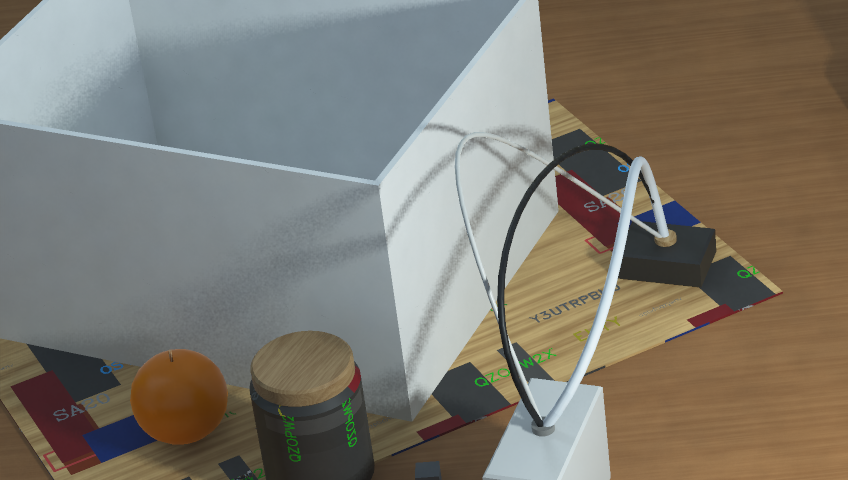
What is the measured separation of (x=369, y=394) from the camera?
2031 millimetres

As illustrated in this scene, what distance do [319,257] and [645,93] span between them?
527mm

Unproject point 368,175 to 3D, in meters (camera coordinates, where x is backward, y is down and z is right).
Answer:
(-2.307, -0.057, -0.049)

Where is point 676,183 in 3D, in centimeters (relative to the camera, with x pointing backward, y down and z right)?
(-226.4, -4.9, 21.8)

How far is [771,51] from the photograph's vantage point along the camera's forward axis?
2.43 metres

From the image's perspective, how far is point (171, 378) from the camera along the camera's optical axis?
1996mm

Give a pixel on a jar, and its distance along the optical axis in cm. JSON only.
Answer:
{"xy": [310, 409], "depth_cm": 189.9}

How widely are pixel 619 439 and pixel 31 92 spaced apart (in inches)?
23.11

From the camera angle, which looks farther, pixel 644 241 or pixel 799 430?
pixel 644 241

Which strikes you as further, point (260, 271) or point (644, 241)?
point (644, 241)

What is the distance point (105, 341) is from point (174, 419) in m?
0.16

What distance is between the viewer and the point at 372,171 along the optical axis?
230.2 cm

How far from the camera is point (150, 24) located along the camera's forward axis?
91.16 inches

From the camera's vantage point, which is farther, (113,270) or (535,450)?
(113,270)

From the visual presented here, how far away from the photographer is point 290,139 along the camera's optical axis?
2322mm

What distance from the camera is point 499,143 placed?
6.891 ft

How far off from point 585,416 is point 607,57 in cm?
65.7

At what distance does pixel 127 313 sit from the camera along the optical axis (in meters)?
2.10
